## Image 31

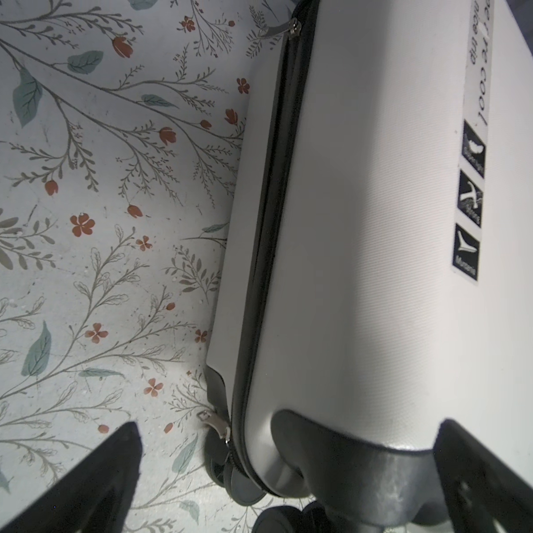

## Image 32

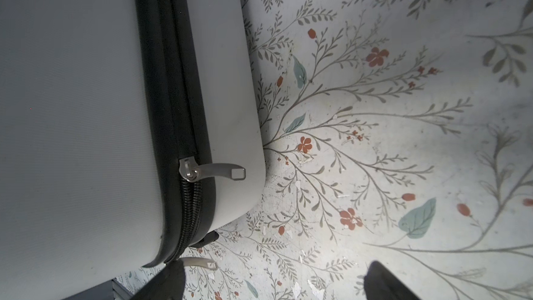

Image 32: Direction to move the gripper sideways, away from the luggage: right.
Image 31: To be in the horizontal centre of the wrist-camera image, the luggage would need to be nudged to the left.
